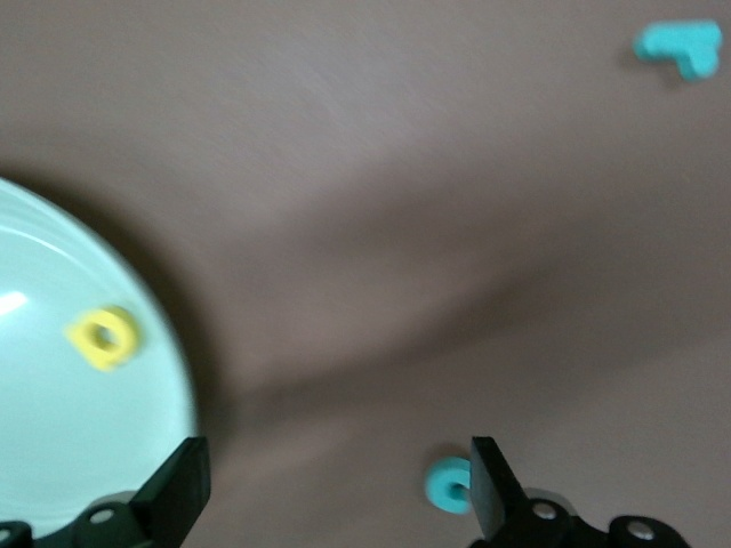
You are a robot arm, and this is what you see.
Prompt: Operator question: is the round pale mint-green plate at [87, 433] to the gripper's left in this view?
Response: yes

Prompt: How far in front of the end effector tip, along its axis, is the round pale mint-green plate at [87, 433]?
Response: Close to 37 mm.

